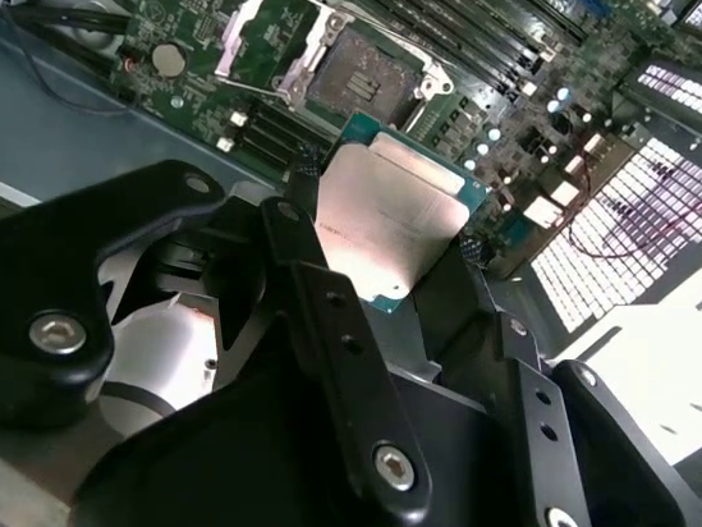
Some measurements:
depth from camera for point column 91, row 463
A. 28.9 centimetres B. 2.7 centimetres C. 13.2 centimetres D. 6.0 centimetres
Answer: D
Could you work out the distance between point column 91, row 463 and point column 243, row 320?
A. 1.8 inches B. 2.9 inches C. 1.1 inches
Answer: A
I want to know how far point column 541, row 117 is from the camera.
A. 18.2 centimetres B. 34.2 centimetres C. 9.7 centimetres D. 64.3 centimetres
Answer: B
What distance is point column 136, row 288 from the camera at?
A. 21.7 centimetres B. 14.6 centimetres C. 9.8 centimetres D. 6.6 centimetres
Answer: C
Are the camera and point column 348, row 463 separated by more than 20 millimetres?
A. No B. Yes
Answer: B
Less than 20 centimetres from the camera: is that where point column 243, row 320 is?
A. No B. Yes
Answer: B
